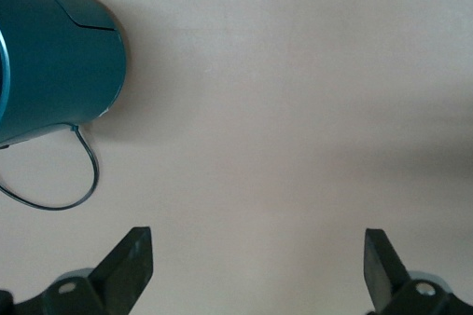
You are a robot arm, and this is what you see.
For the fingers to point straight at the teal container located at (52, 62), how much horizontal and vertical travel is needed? Left by 26.4 cm, up by 10.2 cm.
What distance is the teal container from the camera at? 43.0 cm.
